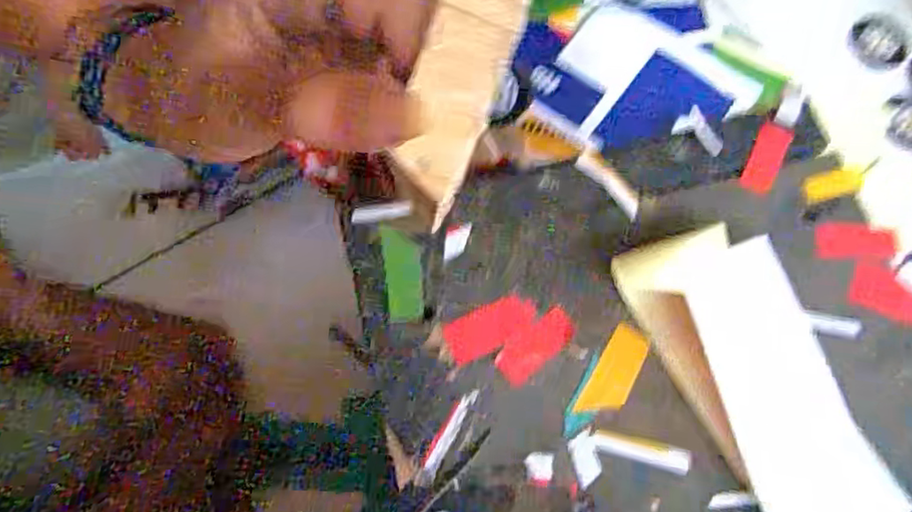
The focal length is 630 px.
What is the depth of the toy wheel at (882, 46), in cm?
60.9
